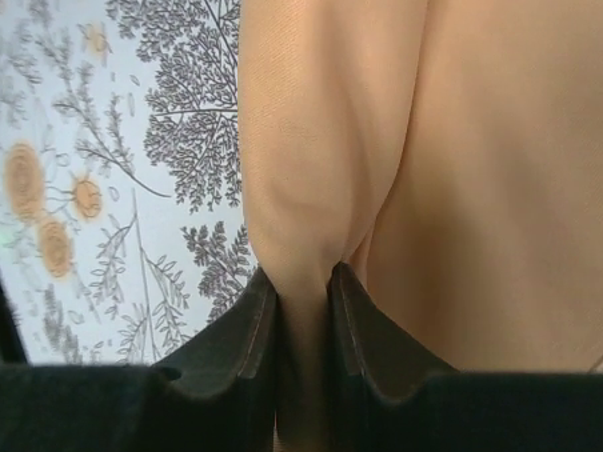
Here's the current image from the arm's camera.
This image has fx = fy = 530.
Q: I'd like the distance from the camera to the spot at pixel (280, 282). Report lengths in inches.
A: Depth: 4.6 in.
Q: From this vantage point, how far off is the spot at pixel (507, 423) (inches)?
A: About 1.2 in from the camera.
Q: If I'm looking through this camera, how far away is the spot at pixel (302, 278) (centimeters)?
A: That's 11.5 cm.
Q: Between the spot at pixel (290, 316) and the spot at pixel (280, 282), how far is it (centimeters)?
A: About 0.8 cm.
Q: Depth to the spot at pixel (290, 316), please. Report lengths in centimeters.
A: About 11.5 cm from the camera.
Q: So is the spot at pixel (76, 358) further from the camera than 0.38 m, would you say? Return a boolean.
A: False
